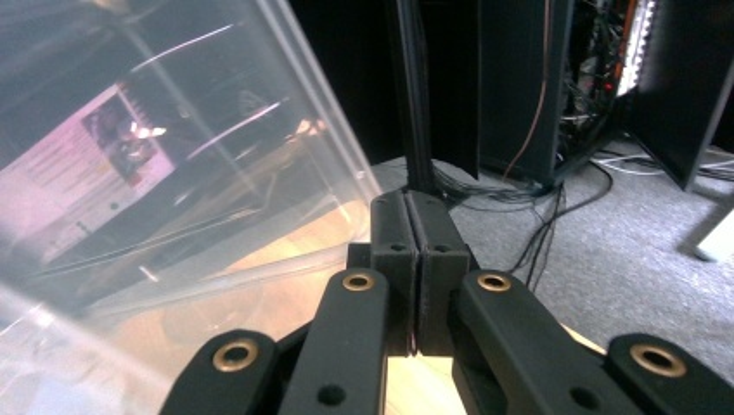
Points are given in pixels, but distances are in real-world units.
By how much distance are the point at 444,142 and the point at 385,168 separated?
343 mm

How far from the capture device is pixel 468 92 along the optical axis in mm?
1437

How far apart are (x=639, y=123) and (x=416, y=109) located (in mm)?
998

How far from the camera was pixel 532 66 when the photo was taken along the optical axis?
4.266ft

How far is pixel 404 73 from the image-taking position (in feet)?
4.51

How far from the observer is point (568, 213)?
1.48m

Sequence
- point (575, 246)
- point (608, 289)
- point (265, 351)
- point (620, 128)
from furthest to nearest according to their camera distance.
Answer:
point (620, 128) → point (575, 246) → point (608, 289) → point (265, 351)

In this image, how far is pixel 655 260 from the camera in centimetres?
121.4

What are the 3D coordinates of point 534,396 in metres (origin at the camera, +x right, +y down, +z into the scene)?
(0.023, 0.025, 0.050)

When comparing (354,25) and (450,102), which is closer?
(354,25)

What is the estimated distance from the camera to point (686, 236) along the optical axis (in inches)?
50.05

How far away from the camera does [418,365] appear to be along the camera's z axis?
1.308ft

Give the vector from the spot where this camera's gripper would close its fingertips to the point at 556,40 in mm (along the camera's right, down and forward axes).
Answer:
(613, -555, 1101)

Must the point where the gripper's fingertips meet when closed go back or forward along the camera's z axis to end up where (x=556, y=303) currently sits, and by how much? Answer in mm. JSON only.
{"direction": "forward", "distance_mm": 1037}

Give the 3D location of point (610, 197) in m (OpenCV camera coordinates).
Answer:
(0.986, -0.042, 1.503)

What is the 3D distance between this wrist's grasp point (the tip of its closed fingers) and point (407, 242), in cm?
2.5

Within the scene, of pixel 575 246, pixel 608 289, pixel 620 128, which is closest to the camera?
pixel 608 289

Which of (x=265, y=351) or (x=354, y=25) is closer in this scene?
(x=265, y=351)

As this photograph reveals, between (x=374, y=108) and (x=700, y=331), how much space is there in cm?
124.6

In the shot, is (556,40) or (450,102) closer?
(556,40)

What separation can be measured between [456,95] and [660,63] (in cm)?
79.4

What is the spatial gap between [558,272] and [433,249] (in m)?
1.34

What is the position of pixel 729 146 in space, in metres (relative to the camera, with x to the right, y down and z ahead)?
(1.517, -0.260, 1.556)

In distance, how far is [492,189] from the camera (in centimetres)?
162.7

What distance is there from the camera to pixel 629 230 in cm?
133.8

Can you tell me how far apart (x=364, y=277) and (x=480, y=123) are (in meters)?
1.61

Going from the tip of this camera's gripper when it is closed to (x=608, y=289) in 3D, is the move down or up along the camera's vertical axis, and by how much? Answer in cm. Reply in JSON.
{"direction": "down", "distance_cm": 24.3}
